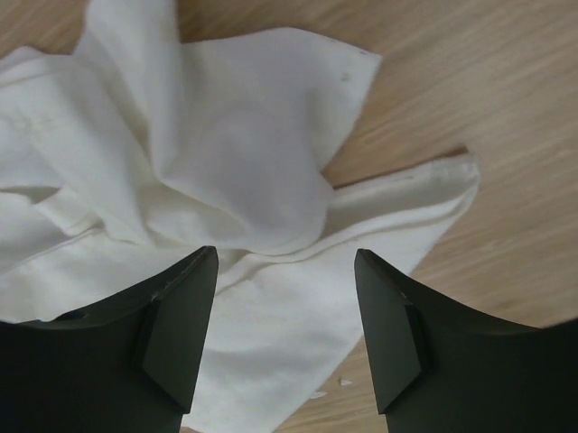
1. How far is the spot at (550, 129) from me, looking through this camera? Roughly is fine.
approximately 17 cm
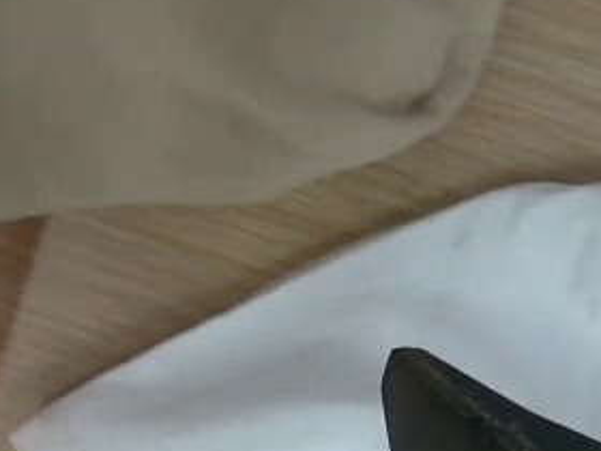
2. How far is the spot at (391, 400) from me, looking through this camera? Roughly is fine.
approximately 15 cm
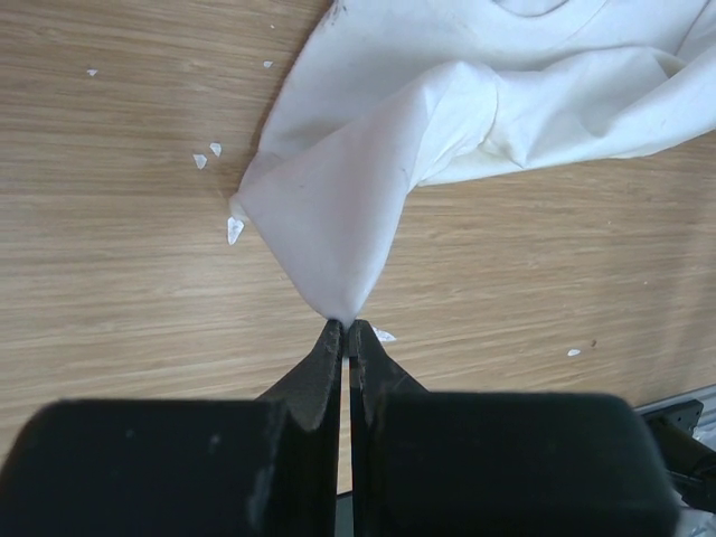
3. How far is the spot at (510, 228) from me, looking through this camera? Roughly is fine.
approximately 34 cm
